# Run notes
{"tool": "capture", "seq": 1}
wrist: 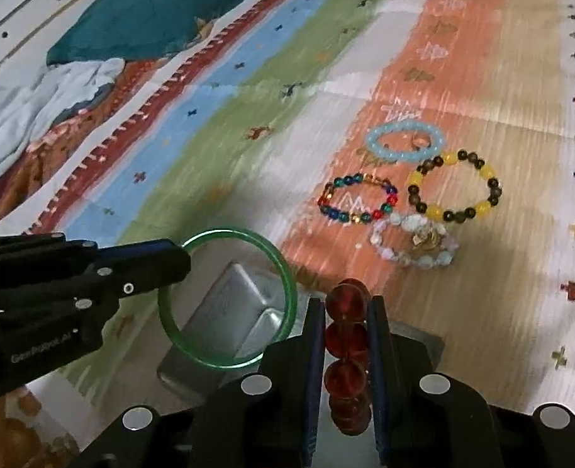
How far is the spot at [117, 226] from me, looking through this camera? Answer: 0.408 meters
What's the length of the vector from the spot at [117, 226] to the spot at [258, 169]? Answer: 0.174 meters
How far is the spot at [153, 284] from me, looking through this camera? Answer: 0.177 meters
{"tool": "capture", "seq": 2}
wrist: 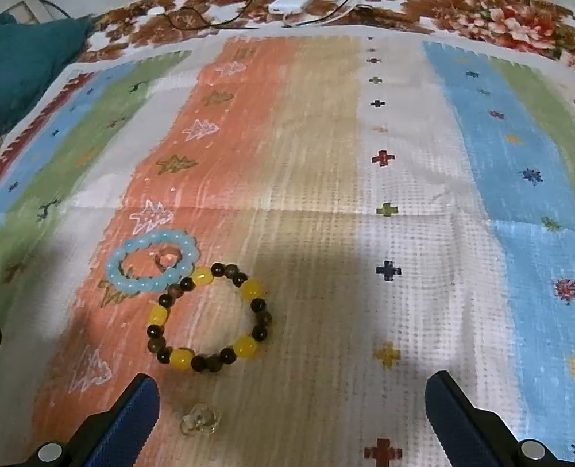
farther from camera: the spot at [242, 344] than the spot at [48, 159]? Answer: no
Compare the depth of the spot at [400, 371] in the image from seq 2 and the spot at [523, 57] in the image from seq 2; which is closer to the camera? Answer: the spot at [400, 371] in the image from seq 2
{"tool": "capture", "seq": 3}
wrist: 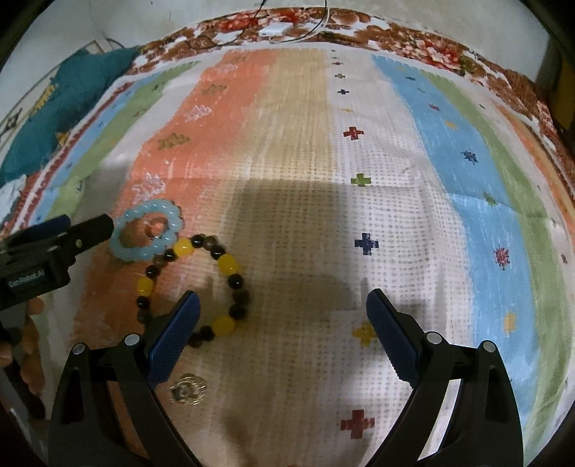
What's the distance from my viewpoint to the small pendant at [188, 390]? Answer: 0.100 meters
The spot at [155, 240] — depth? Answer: 0.150 meters
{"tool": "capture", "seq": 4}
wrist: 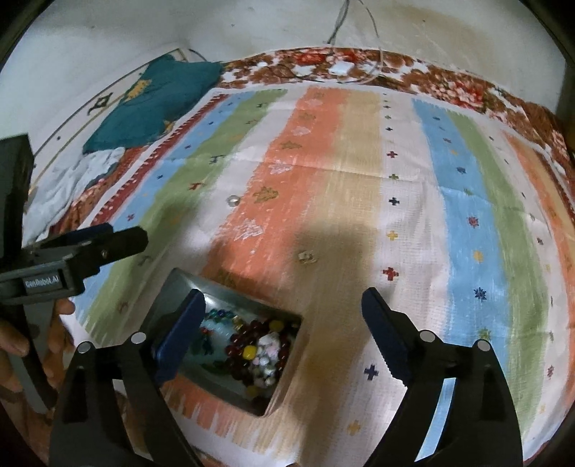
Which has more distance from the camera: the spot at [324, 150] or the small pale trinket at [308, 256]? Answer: the spot at [324, 150]
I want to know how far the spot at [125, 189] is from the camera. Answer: 0.431 meters
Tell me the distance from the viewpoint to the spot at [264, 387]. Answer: 0.172 meters
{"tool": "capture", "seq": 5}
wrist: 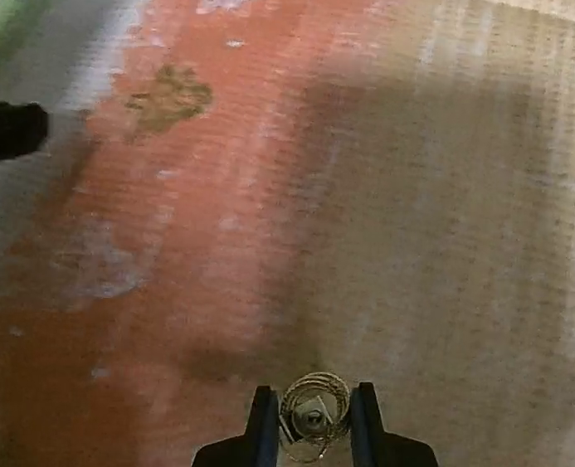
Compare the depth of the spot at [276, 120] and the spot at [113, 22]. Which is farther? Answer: the spot at [113, 22]
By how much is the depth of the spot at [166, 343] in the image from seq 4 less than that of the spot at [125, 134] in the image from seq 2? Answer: 0.322 meters
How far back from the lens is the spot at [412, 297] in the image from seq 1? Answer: 0.264 meters
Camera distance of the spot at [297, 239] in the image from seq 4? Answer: 0.283 meters
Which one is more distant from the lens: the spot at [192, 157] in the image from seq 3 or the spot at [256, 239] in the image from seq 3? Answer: the spot at [192, 157] in the image from seq 3
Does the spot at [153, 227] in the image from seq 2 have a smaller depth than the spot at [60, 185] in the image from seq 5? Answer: no
